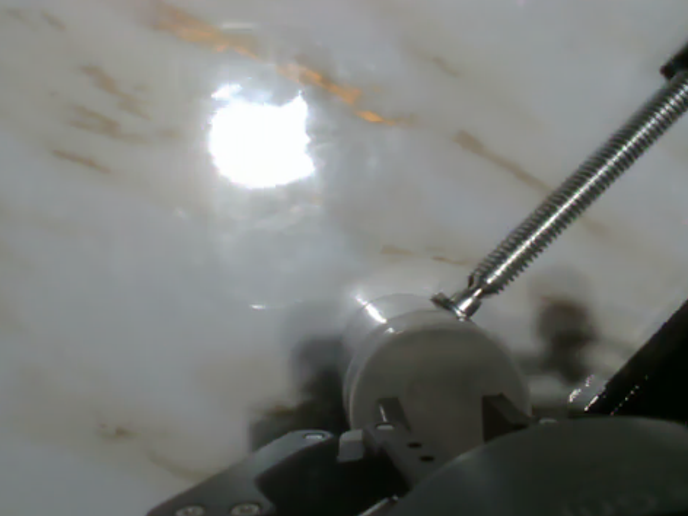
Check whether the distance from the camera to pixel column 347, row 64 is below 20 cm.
no
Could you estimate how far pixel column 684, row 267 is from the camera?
32 cm
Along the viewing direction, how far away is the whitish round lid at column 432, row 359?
21 cm
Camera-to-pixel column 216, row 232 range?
30 cm
